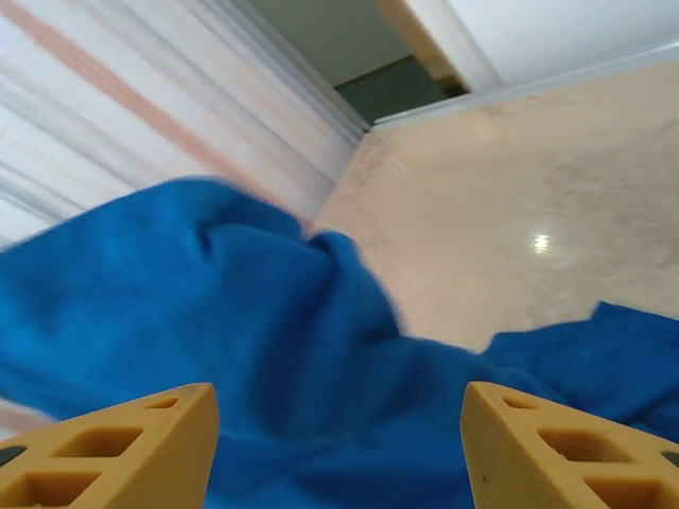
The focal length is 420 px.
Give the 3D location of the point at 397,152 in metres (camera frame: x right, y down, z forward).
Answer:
(0.107, -0.177, 0.743)

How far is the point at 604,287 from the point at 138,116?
0.709 metres

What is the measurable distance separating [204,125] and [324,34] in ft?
9.019

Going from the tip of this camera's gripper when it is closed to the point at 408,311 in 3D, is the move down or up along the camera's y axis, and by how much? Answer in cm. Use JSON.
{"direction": "down", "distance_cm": 3.9}

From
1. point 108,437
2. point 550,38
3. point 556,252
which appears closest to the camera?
point 108,437

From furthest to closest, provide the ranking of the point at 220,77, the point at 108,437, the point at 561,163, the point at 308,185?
1. the point at 308,185
2. the point at 220,77
3. the point at 561,163
4. the point at 108,437

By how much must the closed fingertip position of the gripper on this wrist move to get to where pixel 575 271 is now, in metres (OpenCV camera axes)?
(0.221, -0.015, 0.291)

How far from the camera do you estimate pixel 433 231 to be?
558 mm

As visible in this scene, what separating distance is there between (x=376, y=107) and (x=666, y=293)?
8.976 feet

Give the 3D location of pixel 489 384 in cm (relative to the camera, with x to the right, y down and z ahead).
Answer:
(3.3, 2.8, 8.9)

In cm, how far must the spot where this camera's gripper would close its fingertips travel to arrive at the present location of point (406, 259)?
48.4

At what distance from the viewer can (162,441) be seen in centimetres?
6.8

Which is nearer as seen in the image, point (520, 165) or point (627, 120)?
point (627, 120)

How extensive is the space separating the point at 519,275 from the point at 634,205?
0.119 metres

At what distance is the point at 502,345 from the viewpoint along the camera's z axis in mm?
391

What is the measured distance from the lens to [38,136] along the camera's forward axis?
628mm

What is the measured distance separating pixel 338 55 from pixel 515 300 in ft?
10.666

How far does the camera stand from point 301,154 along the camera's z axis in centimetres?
86.6

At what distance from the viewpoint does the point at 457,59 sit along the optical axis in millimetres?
714

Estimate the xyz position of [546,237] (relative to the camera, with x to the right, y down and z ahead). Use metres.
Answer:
(0.216, -0.015, 0.428)

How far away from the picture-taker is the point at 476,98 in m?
0.655

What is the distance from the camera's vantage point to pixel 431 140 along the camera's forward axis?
681 mm

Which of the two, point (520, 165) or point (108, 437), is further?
point (520, 165)

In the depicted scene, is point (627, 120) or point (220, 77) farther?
point (220, 77)

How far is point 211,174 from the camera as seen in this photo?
2.536 feet

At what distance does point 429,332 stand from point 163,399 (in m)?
0.419

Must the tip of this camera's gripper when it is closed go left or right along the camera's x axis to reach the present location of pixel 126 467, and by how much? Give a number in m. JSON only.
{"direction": "left", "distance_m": 0.031}
